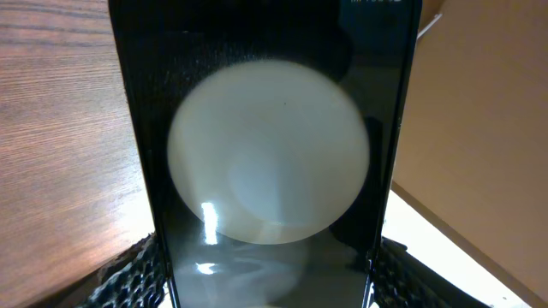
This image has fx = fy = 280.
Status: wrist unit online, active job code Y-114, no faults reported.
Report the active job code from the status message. The active job code is Y-114.
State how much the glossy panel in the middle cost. I can't tell what the panel cost from a photo.
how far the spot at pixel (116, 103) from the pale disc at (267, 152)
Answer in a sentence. Taking depth into account, the spot at pixel (116, 103) and the pale disc at (267, 152) are 23.1 cm apart.
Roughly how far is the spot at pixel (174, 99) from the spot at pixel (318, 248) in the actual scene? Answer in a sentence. The vector from the spot at pixel (174, 99) to the spot at pixel (318, 248) has a length of 6.3 cm.
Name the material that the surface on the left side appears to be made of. It appears to be made of wood, or something with a wood-grain finish.
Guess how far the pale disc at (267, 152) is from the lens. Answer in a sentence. In camera coordinates, the pale disc at (267, 152) has a depth of 7.8 cm.
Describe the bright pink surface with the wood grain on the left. It's brown, not bright pink.
